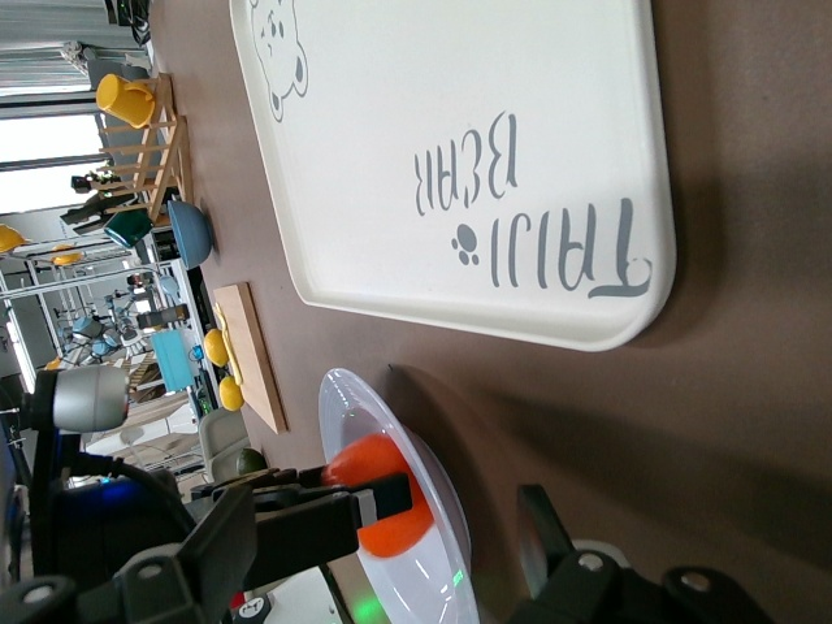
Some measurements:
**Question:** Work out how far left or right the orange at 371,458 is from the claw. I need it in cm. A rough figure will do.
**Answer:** left: 2 centimetres

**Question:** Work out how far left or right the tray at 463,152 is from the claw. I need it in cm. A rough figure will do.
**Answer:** right: 3 centimetres

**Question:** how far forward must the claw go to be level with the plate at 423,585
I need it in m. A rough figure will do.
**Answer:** 0.18 metres

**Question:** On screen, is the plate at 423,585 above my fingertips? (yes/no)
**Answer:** no

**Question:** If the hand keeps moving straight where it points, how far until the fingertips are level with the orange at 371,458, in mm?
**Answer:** 150 millimetres

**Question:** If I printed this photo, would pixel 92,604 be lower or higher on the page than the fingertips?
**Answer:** lower

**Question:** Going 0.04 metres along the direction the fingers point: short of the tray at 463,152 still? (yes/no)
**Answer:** yes

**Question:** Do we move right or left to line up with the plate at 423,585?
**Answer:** right

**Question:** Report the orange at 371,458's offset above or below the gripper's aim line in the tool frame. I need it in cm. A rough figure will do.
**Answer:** down: 5 centimetres

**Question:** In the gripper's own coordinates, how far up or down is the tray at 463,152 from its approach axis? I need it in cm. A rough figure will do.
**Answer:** up: 12 centimetres

